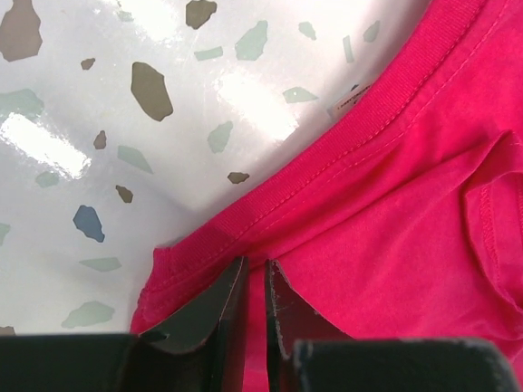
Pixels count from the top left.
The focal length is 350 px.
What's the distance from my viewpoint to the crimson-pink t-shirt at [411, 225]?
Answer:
about 0.165 m
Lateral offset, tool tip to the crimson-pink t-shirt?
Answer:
0.072 m right
